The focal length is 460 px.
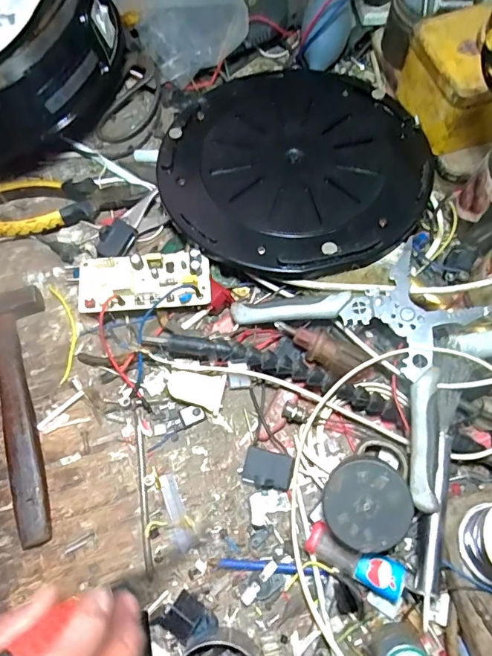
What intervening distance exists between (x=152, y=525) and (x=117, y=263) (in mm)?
219

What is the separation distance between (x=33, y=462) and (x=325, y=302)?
0.267m

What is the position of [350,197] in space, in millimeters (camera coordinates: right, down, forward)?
(93, -116, 404)

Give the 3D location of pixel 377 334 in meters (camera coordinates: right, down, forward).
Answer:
(0.116, 0.006, 0.403)

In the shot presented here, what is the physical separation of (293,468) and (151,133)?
375 millimetres

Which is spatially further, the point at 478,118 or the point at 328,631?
the point at 478,118

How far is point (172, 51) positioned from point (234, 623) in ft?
1.783

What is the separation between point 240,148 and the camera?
1.426 ft

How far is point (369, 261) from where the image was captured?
1.264 ft

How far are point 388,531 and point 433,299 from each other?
7.92 inches

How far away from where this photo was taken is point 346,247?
0.375 meters

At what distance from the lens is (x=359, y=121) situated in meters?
0.448

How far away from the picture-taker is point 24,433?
369 mm

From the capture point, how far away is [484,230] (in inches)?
16.41

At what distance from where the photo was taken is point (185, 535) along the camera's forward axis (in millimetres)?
352

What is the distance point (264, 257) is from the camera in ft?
1.258

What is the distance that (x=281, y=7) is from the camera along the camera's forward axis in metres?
0.509

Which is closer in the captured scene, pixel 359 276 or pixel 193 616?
pixel 193 616

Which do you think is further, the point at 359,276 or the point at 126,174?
the point at 126,174

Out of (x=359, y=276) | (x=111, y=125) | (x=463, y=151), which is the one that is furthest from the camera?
(x=111, y=125)

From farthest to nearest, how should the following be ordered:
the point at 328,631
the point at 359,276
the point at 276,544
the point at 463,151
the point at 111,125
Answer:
the point at 111,125 > the point at 463,151 > the point at 359,276 > the point at 276,544 > the point at 328,631

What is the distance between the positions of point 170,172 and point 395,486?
1.082 ft

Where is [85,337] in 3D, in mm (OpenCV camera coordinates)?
(-146, 8, 415)
